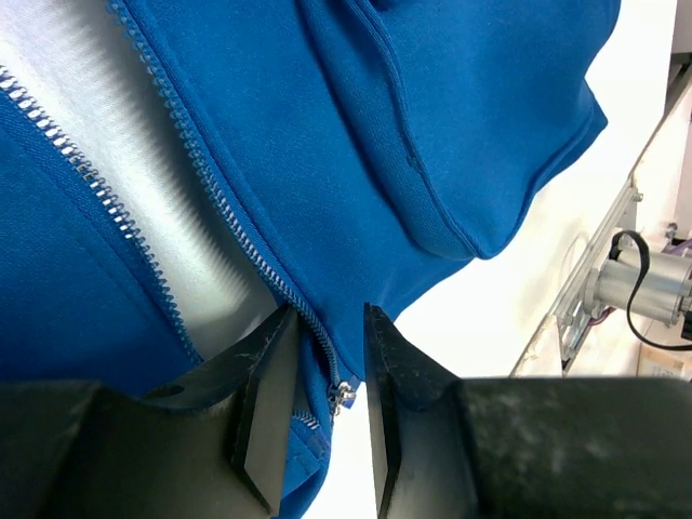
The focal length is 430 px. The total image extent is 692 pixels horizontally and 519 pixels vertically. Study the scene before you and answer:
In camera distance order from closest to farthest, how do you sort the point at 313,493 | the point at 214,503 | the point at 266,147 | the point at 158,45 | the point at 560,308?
the point at 214,503
the point at 158,45
the point at 266,147
the point at 313,493
the point at 560,308

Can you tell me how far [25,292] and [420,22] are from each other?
14.1cm

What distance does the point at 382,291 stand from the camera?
6.93 inches

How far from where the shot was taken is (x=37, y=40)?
9.1 cm

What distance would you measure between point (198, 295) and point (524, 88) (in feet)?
0.562

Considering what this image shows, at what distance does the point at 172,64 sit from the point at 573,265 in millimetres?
414

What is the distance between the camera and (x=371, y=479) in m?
0.247

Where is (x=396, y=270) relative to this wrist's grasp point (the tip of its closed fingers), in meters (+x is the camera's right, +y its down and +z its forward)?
(0.026, -0.014, 0.030)

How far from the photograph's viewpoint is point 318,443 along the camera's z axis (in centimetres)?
16.7

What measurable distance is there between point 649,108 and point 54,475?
58.0cm

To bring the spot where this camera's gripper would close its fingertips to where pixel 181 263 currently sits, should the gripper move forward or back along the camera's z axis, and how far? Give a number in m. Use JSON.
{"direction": "back", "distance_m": 0.023}

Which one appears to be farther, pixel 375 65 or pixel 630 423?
pixel 375 65

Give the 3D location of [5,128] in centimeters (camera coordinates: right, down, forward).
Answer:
(-7.4, -2.8, 9.0)

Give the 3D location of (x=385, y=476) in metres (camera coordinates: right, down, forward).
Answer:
(0.006, 0.034, 0.065)

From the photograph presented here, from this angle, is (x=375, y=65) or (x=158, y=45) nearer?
(x=158, y=45)

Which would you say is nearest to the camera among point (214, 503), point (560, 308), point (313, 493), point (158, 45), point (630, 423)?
point (630, 423)

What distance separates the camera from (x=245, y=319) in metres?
0.149

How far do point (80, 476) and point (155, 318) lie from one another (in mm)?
94

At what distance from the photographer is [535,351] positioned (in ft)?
1.236

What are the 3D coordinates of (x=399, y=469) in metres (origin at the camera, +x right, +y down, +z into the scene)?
(0.007, 0.030, 0.061)

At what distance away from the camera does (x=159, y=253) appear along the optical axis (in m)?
0.121

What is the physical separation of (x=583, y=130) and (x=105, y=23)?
0.225 meters

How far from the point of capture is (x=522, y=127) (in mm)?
203

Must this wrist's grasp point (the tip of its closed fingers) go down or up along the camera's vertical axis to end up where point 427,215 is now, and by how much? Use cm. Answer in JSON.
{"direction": "up", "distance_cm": 3.5}

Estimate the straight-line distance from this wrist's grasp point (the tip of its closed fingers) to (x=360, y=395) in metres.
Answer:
0.084

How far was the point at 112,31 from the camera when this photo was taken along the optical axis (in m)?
0.101

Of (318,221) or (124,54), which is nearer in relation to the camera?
(124,54)
